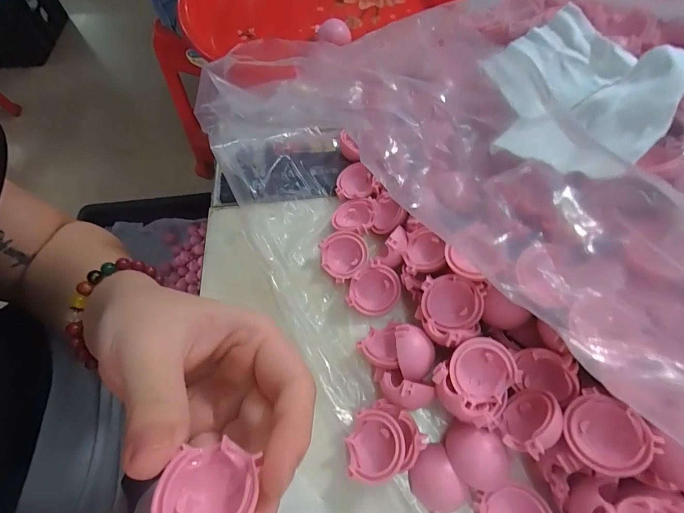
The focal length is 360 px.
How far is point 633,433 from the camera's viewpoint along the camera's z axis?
15.0cm

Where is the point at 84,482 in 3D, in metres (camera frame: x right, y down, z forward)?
(-0.197, 0.173, 0.277)

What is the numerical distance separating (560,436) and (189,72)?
996mm

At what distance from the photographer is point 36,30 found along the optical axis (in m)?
1.352

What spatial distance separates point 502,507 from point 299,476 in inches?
3.78

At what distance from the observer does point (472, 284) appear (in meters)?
0.180

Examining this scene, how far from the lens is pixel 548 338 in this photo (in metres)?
0.165

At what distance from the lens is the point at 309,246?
235 mm

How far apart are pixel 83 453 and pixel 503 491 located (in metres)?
0.307

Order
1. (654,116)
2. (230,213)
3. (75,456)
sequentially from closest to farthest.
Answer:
(654,116) → (230,213) → (75,456)

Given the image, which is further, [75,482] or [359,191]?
[75,482]

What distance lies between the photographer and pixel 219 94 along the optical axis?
21.0 centimetres

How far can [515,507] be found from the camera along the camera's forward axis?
16.6cm

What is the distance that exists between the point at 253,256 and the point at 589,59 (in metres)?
0.221

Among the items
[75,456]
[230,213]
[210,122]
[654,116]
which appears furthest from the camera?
[75,456]

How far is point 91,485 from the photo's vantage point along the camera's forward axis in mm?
278

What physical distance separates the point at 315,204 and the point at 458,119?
0.345 ft

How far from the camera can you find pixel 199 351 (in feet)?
0.504

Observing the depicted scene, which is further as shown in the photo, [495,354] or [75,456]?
[75,456]

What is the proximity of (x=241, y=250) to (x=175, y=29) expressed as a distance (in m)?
0.708

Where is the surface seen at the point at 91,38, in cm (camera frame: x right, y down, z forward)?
(-122.4, -106.7, 177.0)

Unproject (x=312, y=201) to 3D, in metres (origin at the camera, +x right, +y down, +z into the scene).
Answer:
(-0.020, -0.038, 0.253)

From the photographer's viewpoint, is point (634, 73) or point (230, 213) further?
point (230, 213)
